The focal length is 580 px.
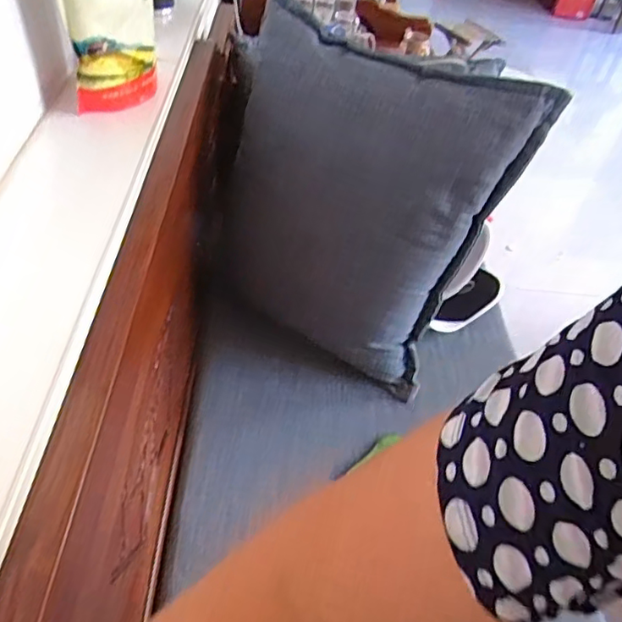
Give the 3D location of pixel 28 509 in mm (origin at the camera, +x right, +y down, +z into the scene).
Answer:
(-180, 127, 361)

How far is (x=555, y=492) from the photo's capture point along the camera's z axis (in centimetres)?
20.1

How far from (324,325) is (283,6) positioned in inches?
20.16

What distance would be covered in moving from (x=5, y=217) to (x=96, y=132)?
0.167m

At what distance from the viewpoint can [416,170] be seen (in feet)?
2.677

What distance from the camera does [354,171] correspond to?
85.3 cm

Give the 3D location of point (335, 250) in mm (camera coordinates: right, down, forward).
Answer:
(40, -99, 949)

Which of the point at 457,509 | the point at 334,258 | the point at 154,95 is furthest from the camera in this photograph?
the point at 334,258

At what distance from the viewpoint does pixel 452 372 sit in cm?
109.0

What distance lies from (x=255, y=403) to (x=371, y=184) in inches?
15.91

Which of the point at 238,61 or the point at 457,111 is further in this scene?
the point at 238,61

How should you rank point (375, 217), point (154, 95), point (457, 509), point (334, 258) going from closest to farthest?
point (457, 509) → point (154, 95) → point (375, 217) → point (334, 258)

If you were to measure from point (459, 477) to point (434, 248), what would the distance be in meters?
0.678

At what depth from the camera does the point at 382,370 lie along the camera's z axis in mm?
1023

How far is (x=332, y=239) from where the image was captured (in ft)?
3.088

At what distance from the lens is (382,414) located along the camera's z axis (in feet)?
3.253

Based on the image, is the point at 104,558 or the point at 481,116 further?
the point at 481,116

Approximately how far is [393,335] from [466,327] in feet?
0.812

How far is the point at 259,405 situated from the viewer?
3.179 ft

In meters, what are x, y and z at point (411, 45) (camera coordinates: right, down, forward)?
(0.287, -0.759, 1.675)

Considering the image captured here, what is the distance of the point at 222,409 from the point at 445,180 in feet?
1.643

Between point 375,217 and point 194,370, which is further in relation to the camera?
point 194,370

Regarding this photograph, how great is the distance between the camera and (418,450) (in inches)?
10.55
